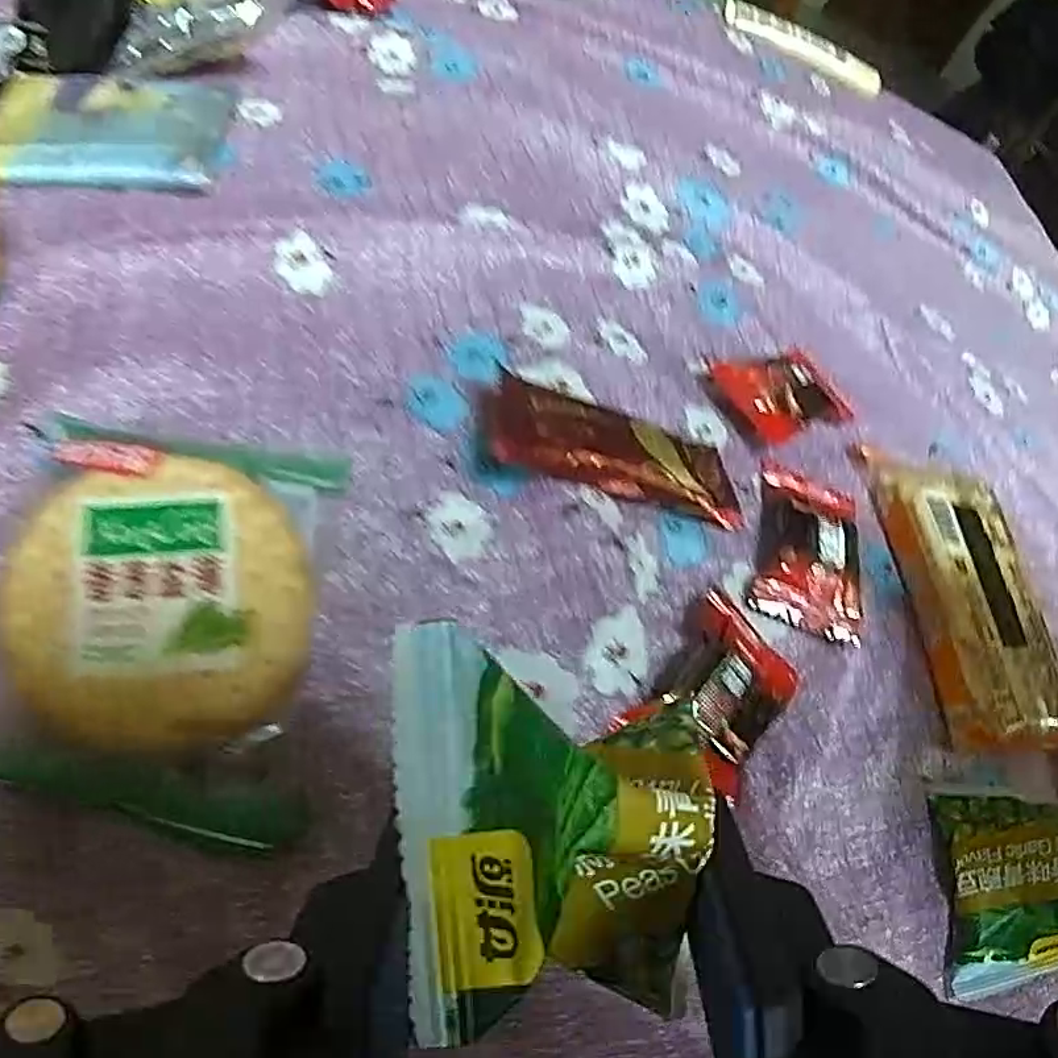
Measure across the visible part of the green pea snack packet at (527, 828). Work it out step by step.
Actual size ≈ 4.0 cm
Opposite edges: (401, 837), (712, 815)
Size in the image = √((712 − 401)² + (837 − 815)²) = 312 px
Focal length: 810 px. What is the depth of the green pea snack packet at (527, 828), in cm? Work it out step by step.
Depth = focal length × actual size ÷ size in the image = 810 × 4.0 ÷ 312 = 10.4 cm
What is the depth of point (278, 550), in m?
0.175
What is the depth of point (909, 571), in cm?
26.8
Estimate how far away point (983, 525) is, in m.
0.278
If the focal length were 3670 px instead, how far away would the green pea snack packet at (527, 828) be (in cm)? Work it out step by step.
Depth = focal length × actual size ÷ size in the image = 3670 × 4.0 ÷ 312 = 47.1 cm
